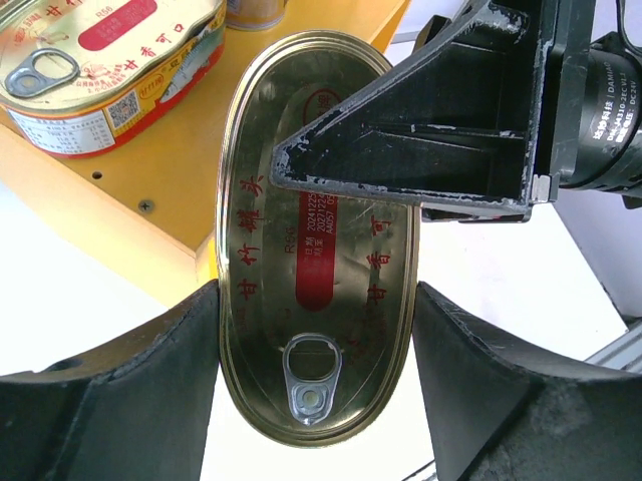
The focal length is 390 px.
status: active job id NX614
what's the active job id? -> the active job id is NX614.
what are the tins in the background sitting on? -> an orange-yellow shelf or ledge
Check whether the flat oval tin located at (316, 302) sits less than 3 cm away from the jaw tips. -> Yes.
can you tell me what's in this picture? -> a flat oval tin with a pull tab and red chinese writing is held up between dark gripper fingers, with another black gripper reaching in from the right and more tins on an orange-yellow surface behind.
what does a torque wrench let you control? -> it lets you control how tightly a bolt or nut is turned.
